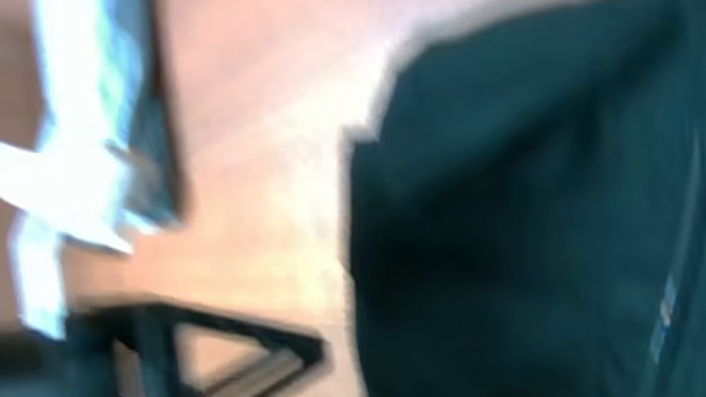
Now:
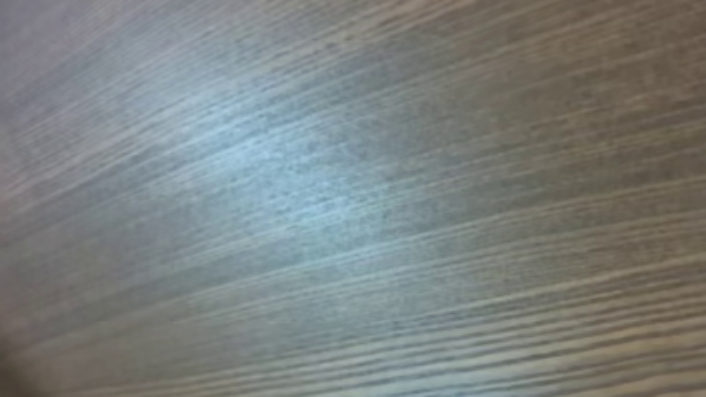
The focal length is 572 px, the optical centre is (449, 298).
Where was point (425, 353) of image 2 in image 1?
out of view
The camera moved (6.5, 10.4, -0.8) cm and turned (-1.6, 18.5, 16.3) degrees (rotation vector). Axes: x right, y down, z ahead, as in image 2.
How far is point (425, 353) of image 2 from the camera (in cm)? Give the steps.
In image 1: out of view, so can't triangulate
Depth ≈ 27.3 cm
